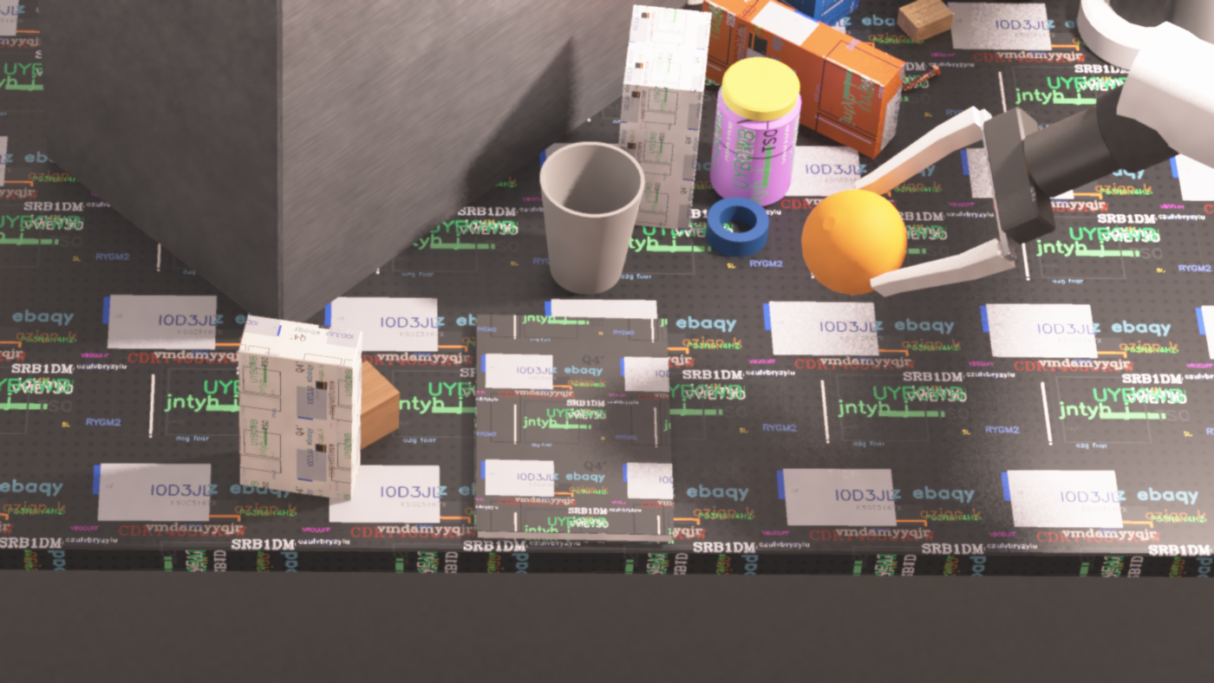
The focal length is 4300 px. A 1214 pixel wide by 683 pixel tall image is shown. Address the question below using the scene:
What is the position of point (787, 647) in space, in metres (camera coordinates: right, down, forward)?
(0.181, 0.306, 4.300)

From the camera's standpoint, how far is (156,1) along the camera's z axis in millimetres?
3387

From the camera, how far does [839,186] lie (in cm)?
368.8

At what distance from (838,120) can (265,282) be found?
537mm

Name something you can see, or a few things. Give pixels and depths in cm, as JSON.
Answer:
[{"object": "book", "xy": [572, 430], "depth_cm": 347.2}]

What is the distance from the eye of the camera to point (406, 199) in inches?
140.39

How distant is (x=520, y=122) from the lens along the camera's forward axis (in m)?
3.639

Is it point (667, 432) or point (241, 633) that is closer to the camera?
point (667, 432)

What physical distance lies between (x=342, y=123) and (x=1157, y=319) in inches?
28.10

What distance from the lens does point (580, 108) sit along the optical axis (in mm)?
3705

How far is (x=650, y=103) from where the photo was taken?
3.535 metres

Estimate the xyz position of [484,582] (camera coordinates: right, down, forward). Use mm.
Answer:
(-124, 243, 4335)

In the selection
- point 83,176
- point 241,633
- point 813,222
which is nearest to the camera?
point 813,222

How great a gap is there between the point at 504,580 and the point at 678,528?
3.056ft

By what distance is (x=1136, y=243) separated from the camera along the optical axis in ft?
12.015

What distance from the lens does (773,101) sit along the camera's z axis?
3583 mm

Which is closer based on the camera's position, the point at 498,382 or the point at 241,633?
the point at 498,382

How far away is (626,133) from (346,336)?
0.363 m
